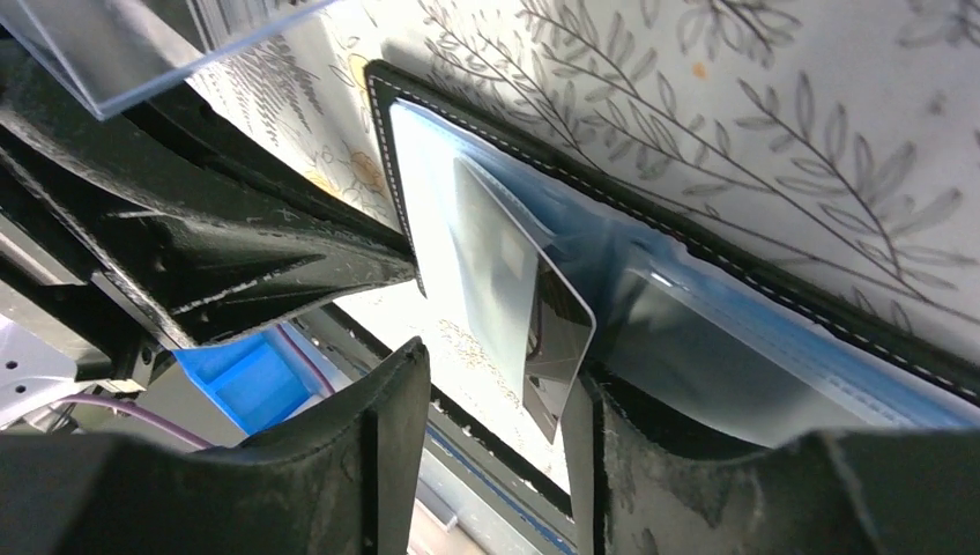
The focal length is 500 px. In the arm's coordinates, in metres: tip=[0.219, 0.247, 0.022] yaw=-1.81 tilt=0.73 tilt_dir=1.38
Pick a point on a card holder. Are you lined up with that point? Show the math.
Card holder: pixel (525, 164)
Where the gripper would land, going straight down: (508, 328)
Error right in the picture ~ -0.001 m
Error up in the picture ~ 0.058 m
Picture right, in the arm's axes = (cos(yaw), sin(yaw)) = (cos(-1.81), sin(-1.81)) = (-0.237, -0.972)
Picture up, in the arm's axes = (-sin(yaw), cos(yaw)) = (0.972, -0.237)
Move = error right * picture right + error up * picture up = -0.001 * (-0.237, -0.972) + 0.058 * (0.972, -0.237) = (0.057, -0.013) m
Goal = tip + move = (0.219, 0.247) + (0.057, -0.013) = (0.276, 0.234) m
Length of the move = sqrt(0.057**2 + (-0.013)**2) = 0.058 m
Lined up (within 0.02 m)? 0.058 >= 0.02, so no
